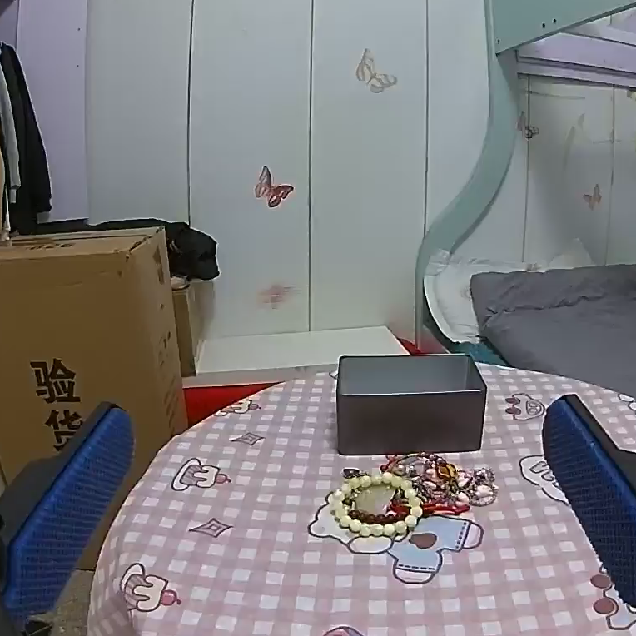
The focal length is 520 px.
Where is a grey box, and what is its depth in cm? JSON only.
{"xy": [393, 404], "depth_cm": 45.9}
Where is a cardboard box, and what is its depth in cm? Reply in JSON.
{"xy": [69, 320], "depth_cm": 92.4}
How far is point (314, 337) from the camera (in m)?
1.707
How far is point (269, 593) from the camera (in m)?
0.291
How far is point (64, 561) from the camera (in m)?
0.071
